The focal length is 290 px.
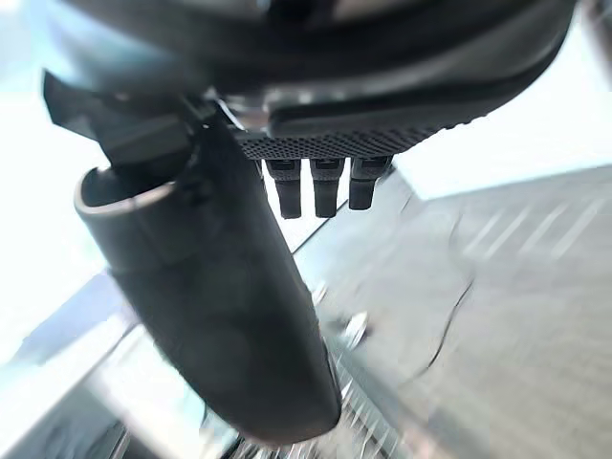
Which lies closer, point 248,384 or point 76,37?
point 76,37

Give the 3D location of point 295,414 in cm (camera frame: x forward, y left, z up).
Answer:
(6.9, 0.4, -4.3)

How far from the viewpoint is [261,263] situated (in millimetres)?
58

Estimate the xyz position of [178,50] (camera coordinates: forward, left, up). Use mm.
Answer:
(41, 19, 26)

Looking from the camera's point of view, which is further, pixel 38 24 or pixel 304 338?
pixel 304 338

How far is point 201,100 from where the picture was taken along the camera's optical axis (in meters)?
0.049

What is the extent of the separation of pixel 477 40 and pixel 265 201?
0.045 m

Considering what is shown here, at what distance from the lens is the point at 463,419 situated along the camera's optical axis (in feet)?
2.542

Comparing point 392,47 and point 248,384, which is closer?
point 392,47

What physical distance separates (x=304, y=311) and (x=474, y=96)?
55mm

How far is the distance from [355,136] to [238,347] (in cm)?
5.6

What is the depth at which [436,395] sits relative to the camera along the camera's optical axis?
0.877m

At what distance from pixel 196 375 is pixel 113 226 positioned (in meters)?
0.034

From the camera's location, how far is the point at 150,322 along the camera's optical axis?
5.6cm

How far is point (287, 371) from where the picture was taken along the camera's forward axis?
64 mm

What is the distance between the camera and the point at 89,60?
0.042 metres

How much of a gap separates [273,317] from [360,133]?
4.5 centimetres

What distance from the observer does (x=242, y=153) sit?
59 millimetres

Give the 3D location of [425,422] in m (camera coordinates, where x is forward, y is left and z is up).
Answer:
(0.842, -0.330, -0.547)

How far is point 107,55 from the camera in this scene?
1.63 inches
